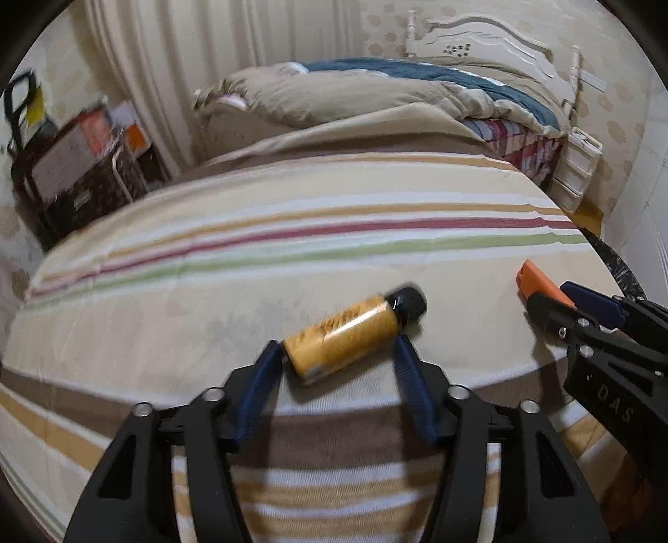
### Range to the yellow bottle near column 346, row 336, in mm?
I'd say 105 millimetres.

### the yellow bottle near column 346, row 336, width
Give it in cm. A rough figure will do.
It's about 2 centimetres across.

